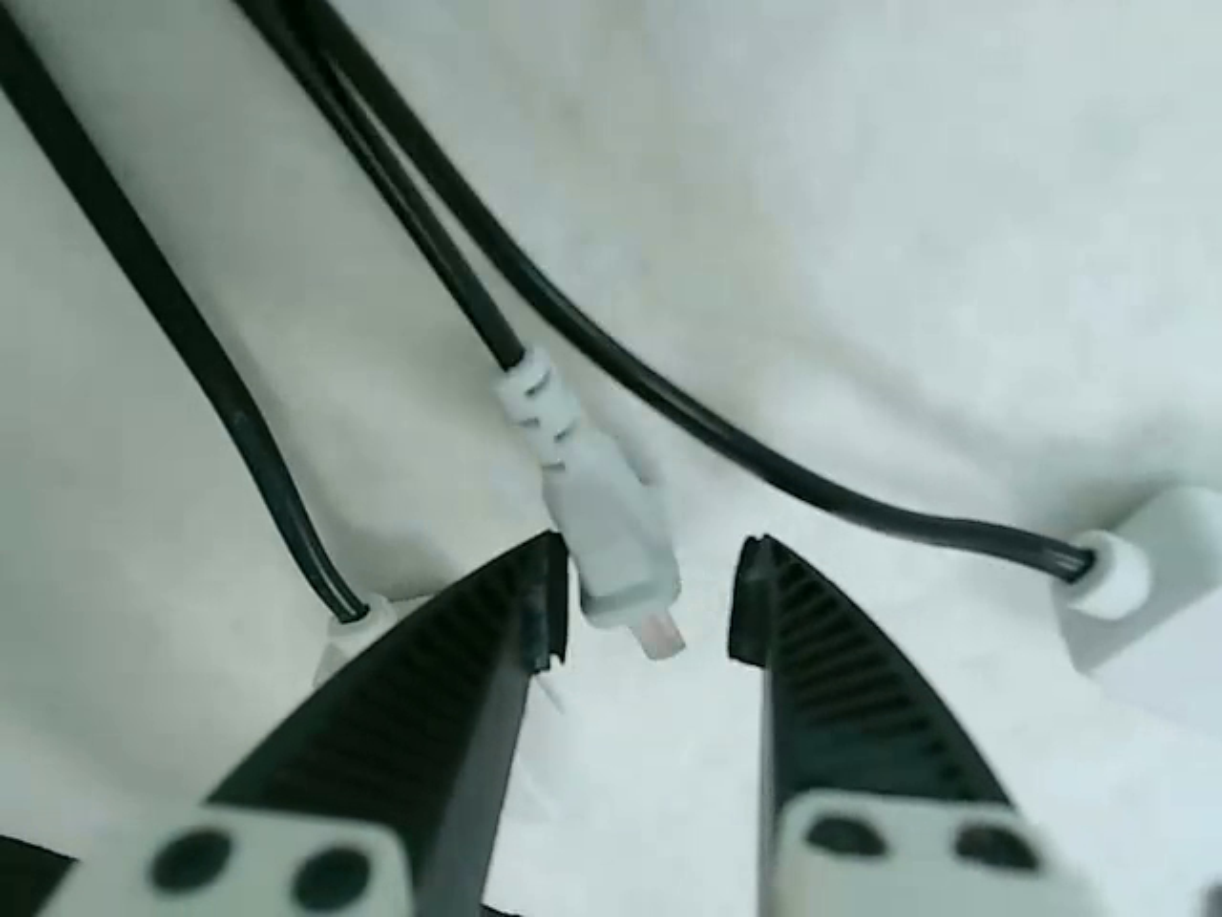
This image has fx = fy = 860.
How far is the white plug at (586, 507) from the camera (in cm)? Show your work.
Physical size ≈ 1.5 cm
Opposite edges: (553, 521), (647, 484)
Size in pixels = √((647 - 553)² + (521 - 484)²) = 101 px
Distance from the camera = focal length × physical size / size in pixels = 860 × 1.5 / 101 = 12.8 cm
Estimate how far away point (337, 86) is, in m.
0.10
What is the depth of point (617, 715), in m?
0.17
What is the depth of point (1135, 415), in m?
0.12
